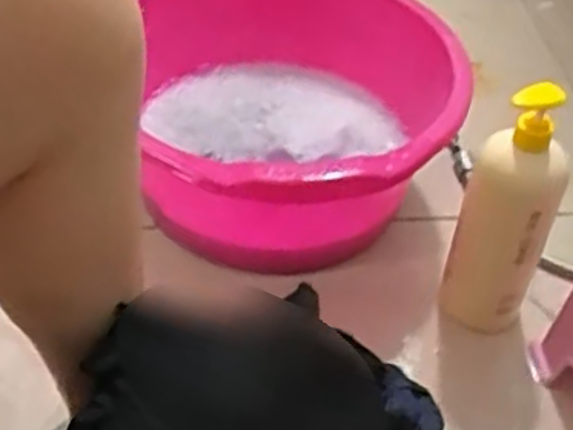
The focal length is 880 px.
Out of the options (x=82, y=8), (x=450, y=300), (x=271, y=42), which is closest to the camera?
(x=82, y=8)

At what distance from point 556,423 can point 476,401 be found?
11.0 cm

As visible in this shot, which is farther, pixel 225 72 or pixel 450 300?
pixel 225 72

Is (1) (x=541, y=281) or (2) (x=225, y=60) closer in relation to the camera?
(1) (x=541, y=281)

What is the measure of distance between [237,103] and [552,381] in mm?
473

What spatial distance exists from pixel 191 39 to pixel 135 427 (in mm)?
690

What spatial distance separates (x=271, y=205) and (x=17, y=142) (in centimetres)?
37.2

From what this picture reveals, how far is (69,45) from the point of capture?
40.5cm

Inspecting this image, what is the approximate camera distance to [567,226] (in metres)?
1.048

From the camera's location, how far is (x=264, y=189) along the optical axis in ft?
2.519

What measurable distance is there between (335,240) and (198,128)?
26.0cm

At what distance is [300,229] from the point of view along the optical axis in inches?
32.77

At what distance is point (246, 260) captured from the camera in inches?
36.08

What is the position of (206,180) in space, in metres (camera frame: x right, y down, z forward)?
(-0.072, -0.031, 0.780)

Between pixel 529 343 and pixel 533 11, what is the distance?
63.3 centimetres

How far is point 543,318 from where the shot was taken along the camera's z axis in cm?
91.2

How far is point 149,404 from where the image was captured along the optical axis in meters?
0.511

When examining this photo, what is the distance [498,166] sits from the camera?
0.790 meters

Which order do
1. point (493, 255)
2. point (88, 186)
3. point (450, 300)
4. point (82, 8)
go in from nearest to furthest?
point (82, 8), point (88, 186), point (493, 255), point (450, 300)

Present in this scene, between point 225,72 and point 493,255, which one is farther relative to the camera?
point 225,72

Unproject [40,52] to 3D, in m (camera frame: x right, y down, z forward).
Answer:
(-0.114, -0.075, 0.400)

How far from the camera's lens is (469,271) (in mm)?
894

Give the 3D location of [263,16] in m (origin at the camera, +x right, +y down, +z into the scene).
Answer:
(-0.028, -0.241, 1.054)
